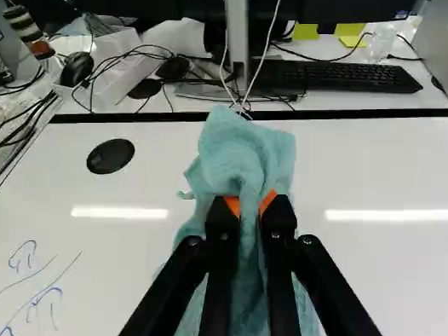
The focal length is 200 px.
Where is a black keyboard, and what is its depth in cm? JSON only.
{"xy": [280, 74], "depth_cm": 52.4}
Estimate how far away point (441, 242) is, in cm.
30.8
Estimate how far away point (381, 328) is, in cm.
24.7
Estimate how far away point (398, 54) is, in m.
0.645
